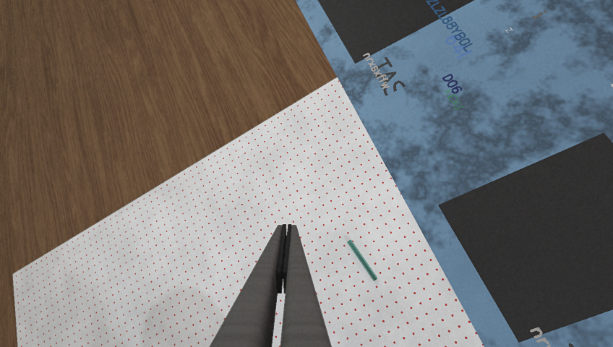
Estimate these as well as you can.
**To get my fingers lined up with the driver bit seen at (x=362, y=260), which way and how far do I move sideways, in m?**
0.060 m to the right

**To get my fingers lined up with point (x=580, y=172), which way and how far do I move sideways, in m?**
0.228 m to the right

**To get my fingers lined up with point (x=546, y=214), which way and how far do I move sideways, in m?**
0.200 m to the right

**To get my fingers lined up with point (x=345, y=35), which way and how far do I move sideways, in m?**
0.055 m to the right

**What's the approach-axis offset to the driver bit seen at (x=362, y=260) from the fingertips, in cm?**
Around 5.8 cm

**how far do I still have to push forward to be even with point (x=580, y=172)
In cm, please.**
Around 6.4 cm

